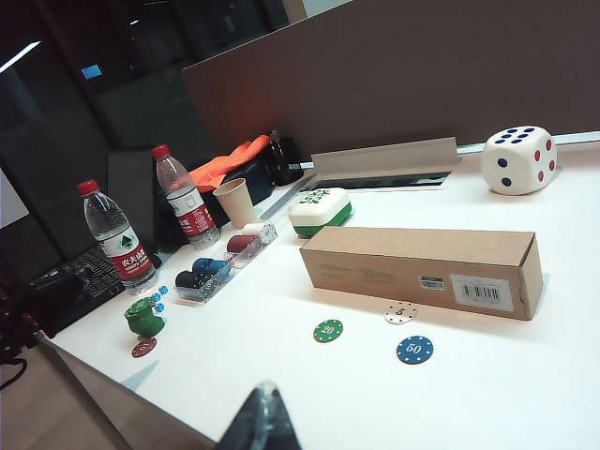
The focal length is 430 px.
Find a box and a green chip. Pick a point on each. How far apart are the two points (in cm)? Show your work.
Box: at (486, 272), depth ≈ 43.4 cm
Green chip: at (328, 330), depth ≈ 52.5 cm
Difference in the image plane ≈ 17.5 cm
Depth difference = 52.5 - 43.4 = 9.1 cm
Straight-line distance = sqrt(difference in the image plane^2 + depth difference^2) = sqrt(17.5^2 + 9.1^2) = 19.7 cm
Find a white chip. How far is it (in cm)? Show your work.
Location: (398, 313)
Edge pixels: (383, 312), (416, 312)
Size in the image = 416 - 383 = 33 px
True size ≈ 3.9 cm
Distance = focal length * true size / size in the image = 430 * 3.9 / 33 = 50.8 cm
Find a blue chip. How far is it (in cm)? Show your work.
Location: (415, 349)
Edge pixels: (397, 350), (432, 350)
Size in the image = 432 - 397 = 35 px
True size ≈ 3.7 cm
Distance = focal length * true size / size in the image = 430 * 3.7 / 35 = 45.5 cm
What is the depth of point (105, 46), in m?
2.925
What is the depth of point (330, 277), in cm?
59.0
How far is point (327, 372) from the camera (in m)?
0.467
